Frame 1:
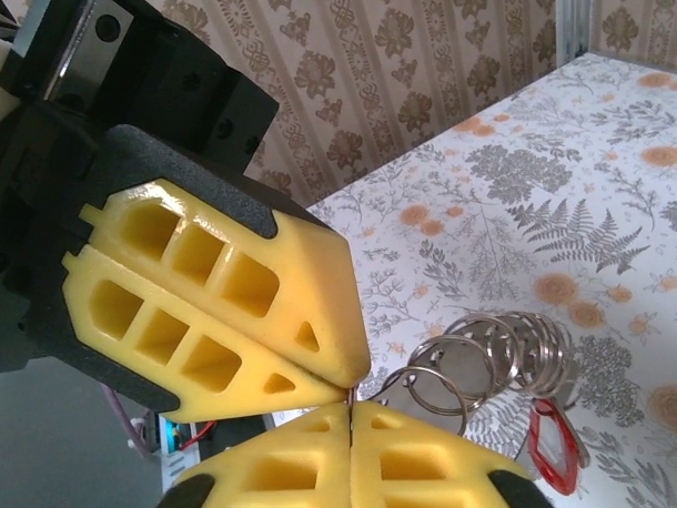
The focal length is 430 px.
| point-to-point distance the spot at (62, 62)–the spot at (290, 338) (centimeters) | 8.0 |
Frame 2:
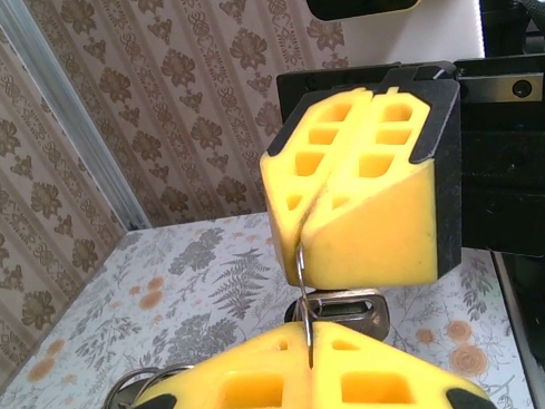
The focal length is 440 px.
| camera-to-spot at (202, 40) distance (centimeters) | 75.0 |
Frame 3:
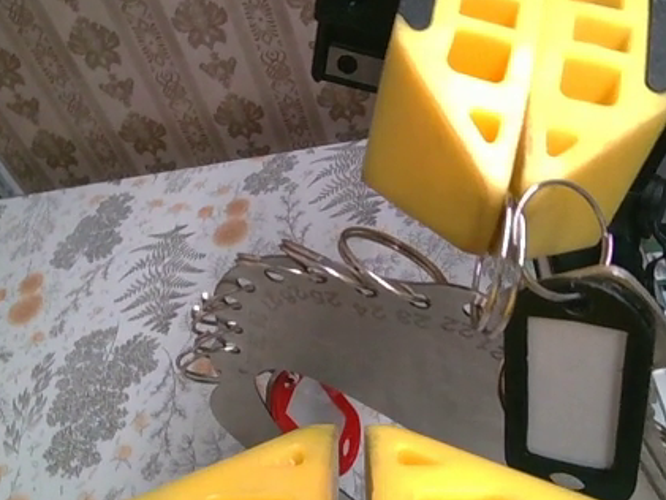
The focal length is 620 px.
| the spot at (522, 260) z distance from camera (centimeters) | 9.3 |
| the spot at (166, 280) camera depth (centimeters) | 65.0 |
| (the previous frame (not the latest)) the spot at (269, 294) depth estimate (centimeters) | 65.7 |
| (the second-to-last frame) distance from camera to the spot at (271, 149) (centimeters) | 12.8 |
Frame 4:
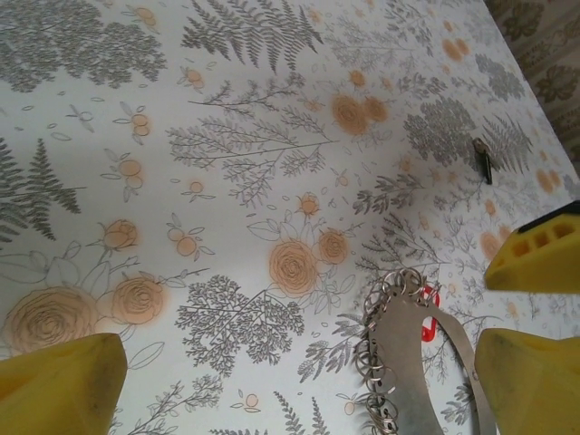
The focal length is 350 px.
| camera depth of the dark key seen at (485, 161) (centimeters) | 44.5 |
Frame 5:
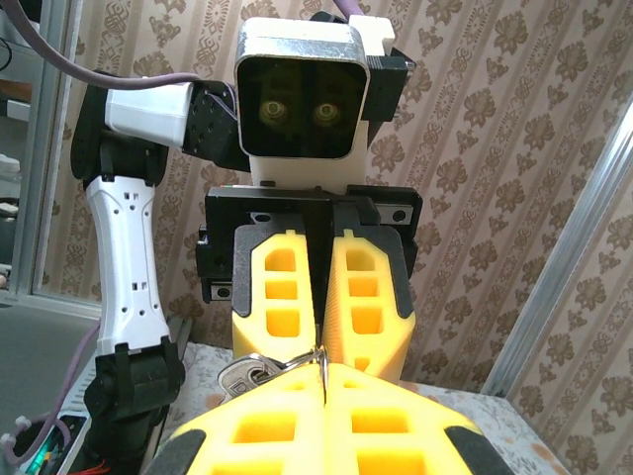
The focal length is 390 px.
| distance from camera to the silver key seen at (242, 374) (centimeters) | 11.2 |
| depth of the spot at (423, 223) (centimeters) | 78.0 |
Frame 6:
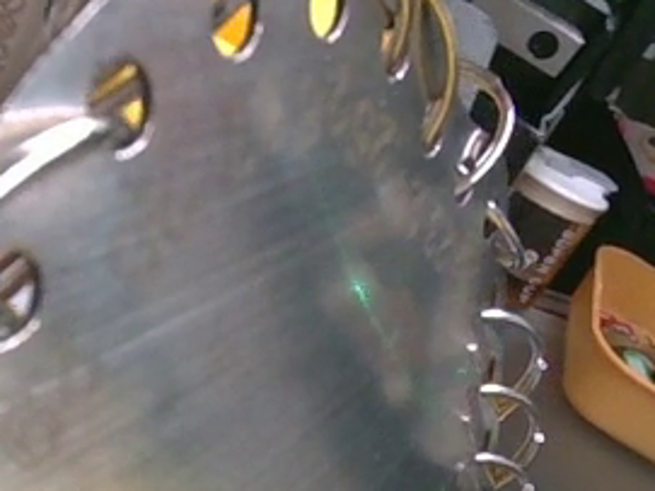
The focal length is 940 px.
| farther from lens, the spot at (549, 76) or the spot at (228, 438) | spot at (549, 76) |
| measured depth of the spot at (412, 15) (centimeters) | 7.9 |
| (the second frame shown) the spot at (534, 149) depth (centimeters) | 13.5 |
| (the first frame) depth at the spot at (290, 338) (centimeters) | 8.7 |
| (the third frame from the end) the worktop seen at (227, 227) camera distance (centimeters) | 24.2 |
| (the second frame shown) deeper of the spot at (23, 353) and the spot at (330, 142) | spot at (23, 353) |
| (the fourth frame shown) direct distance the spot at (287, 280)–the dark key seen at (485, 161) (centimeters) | 33.5 |
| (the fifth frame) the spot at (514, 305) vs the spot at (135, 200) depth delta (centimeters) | 43.7 |
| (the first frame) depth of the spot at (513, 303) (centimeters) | 44.7 |
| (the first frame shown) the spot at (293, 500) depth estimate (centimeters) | 5.8 |
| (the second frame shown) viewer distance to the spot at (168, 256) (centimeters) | 83.4 |
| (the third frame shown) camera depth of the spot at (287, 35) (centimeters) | 72.1 |
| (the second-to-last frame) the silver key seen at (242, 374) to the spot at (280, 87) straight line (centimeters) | 8.8 |
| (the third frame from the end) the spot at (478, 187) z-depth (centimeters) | 42.3 |
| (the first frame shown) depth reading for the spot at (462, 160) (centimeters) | 64.5 |
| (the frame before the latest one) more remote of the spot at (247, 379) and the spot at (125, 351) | spot at (125, 351) |
